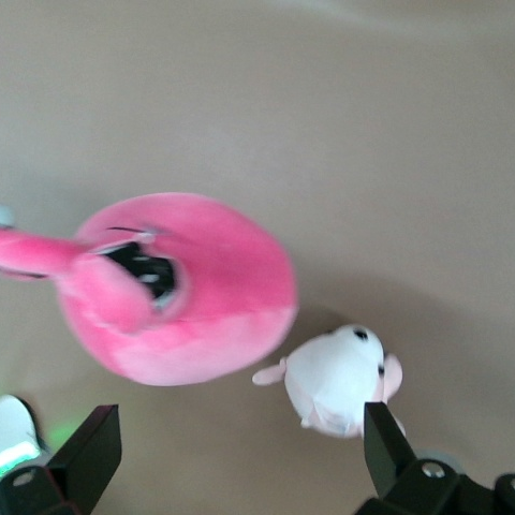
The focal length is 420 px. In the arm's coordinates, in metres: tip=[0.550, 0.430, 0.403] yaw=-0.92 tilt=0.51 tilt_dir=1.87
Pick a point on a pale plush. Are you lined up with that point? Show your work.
Pale plush: at (337, 380)
Where the gripper would land: (406, 319)
Offset right in the picture ≈ -0.040 m
Offset up in the picture ≈ -0.045 m
Picture right, in the arm's axes = (cos(yaw), sin(yaw)) = (cos(-0.92), sin(-0.92)) = (0.606, -0.796)
Picture up, in the arm's axes = (-sin(yaw), cos(yaw)) = (0.796, 0.606)
Move = offset right × picture right + offset up × picture up = -0.040 × (0.606, -0.796) + (-0.045) × (0.796, 0.606) = (-0.060, 0.005) m
New position = tip + move = (0.550, 0.430) + (-0.060, 0.005) = (0.490, 0.435) m
Distance to move = √((-0.060)² + 0.005²) = 0.060 m
Lined up (within 0.02 m)? 0.060 ≥ 0.02, so no
